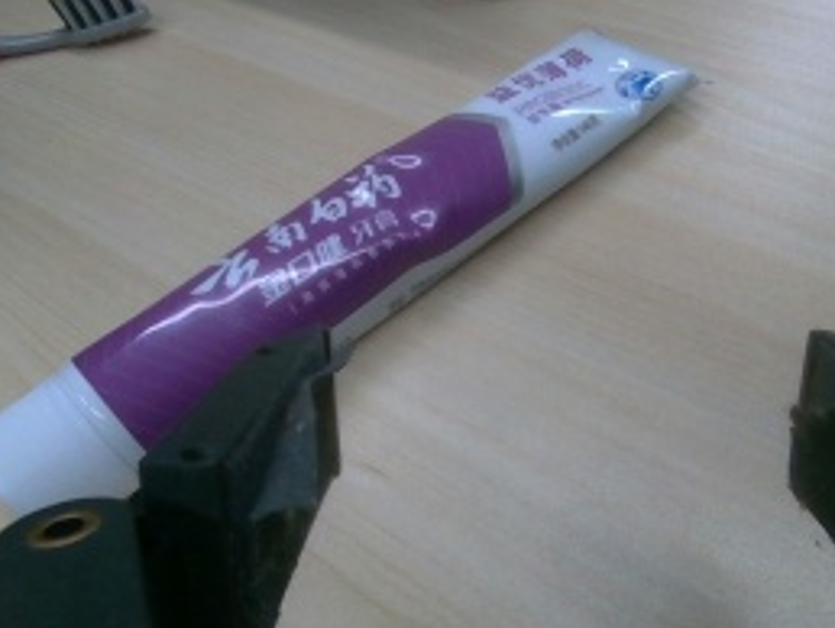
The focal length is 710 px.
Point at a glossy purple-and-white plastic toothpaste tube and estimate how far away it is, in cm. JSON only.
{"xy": [351, 254], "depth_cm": 15.5}
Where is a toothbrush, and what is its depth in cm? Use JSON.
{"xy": [98, 8], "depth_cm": 24.8}
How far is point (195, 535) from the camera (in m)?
0.07
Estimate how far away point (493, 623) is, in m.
0.13
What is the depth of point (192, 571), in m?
0.07
